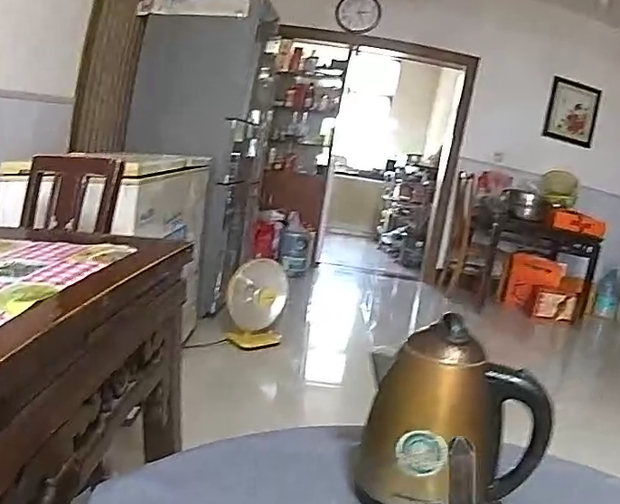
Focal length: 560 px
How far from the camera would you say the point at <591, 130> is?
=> 4.39 m
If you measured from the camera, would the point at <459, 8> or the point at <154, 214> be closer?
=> the point at <154, 214>
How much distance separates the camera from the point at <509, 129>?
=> 4.48 m
